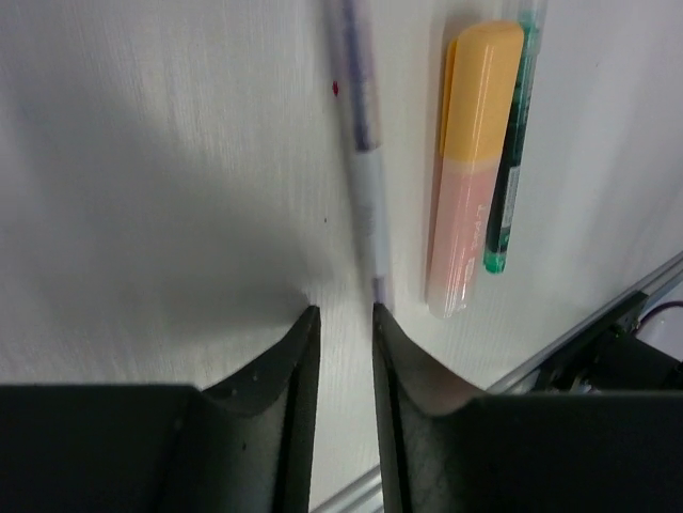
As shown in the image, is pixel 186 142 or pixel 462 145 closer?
pixel 186 142

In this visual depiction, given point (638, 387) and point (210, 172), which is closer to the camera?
point (210, 172)

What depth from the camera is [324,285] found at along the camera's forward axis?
0.15m

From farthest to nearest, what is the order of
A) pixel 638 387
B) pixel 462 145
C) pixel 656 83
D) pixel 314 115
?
pixel 638 387 > pixel 656 83 > pixel 462 145 > pixel 314 115

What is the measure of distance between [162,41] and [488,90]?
0.314 ft

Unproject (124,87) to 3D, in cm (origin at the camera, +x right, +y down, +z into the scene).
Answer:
(-4.6, -3.5, 8.6)

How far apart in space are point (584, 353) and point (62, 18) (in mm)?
426

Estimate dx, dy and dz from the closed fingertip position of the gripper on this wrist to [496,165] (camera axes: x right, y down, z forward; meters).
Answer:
(0.057, -0.053, 0.005)

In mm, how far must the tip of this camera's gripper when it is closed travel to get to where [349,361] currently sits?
41

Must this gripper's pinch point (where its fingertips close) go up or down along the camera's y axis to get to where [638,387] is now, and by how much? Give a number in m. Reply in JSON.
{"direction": "down", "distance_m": 0.093}

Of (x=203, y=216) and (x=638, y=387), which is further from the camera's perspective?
(x=638, y=387)

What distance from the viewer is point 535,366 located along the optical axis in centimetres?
34.7

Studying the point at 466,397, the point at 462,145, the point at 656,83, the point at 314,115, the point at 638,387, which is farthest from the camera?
the point at 638,387

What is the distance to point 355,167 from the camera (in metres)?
0.13

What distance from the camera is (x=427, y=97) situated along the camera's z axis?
0.14m

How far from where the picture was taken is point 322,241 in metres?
0.14

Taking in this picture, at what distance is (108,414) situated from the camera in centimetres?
3.4

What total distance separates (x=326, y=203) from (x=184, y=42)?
60 mm

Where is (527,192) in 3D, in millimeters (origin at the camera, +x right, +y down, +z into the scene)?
(91, -33, 211)

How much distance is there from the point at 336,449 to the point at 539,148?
17.7 centimetres

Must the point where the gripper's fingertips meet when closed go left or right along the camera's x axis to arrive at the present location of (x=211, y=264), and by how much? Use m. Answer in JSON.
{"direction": "left", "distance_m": 0.036}

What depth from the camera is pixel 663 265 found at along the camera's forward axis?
49.5 cm

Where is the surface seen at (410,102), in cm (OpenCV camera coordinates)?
(2.0, -5.1, 13.6)

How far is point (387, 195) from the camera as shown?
149mm

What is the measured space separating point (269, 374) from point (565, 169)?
0.21m

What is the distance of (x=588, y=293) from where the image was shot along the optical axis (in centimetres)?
35.6

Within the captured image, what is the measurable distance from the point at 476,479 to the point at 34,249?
0.314 feet
